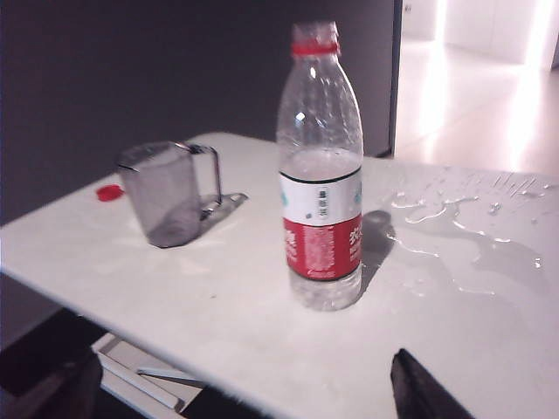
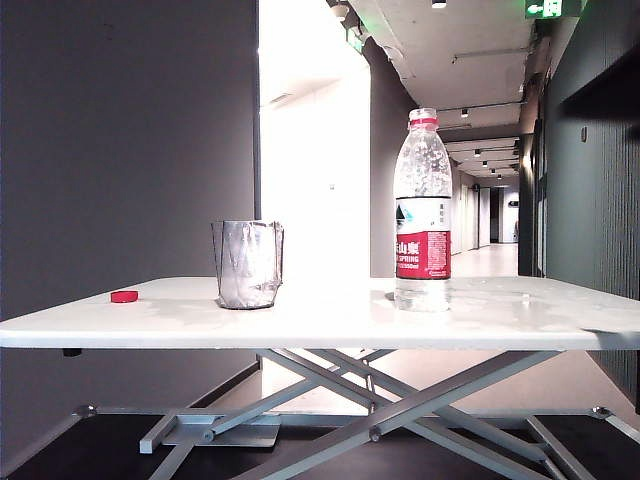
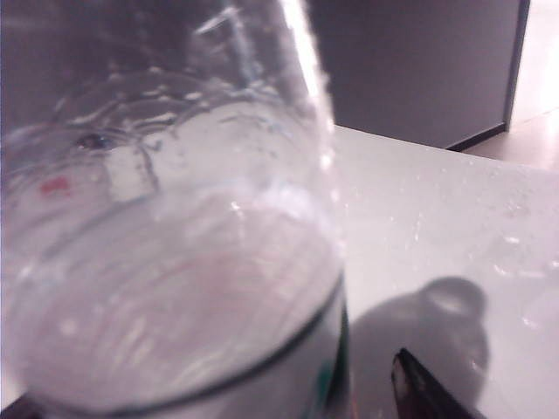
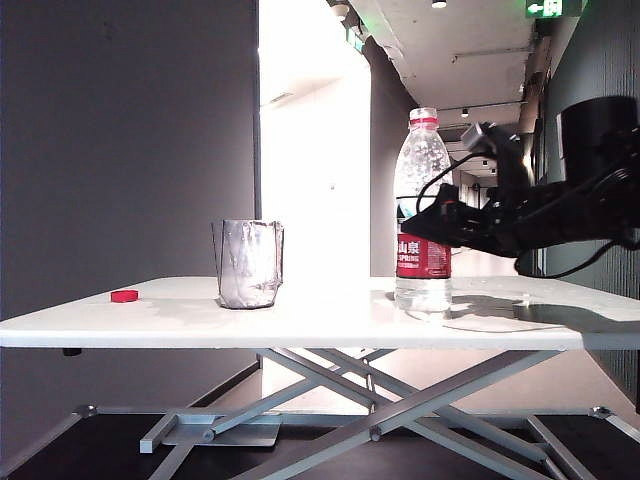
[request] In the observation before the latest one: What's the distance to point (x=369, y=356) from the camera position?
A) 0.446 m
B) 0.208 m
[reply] B
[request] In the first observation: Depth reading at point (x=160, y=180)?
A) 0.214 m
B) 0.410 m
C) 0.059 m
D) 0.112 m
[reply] B
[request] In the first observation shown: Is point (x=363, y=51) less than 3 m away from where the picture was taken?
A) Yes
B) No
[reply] A
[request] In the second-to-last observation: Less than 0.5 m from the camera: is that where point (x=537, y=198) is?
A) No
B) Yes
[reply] B
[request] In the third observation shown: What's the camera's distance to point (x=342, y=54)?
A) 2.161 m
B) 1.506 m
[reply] B
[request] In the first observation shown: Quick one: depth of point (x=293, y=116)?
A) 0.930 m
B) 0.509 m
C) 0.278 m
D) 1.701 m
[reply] C
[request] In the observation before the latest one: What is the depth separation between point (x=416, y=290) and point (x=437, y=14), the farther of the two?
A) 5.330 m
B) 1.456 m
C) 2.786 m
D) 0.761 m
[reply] B
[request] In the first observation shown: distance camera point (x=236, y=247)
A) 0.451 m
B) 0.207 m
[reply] A
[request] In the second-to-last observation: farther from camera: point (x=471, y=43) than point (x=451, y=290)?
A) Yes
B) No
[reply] A
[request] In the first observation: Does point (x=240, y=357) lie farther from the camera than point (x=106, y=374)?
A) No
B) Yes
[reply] A
